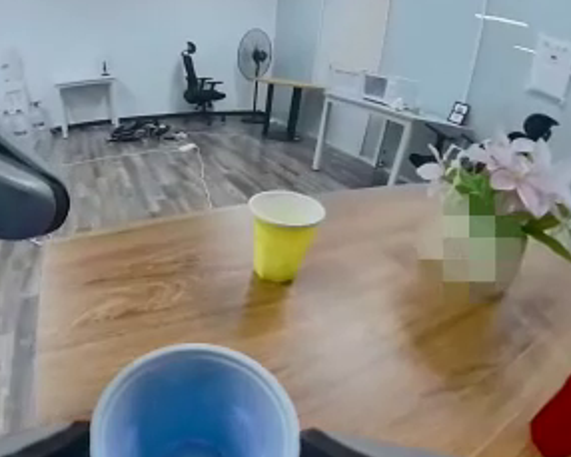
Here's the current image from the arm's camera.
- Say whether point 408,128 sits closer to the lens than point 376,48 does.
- yes
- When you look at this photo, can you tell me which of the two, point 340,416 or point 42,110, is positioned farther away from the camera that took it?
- point 42,110
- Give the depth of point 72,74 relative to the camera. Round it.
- 3.4 m
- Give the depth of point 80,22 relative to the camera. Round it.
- 3.2 m
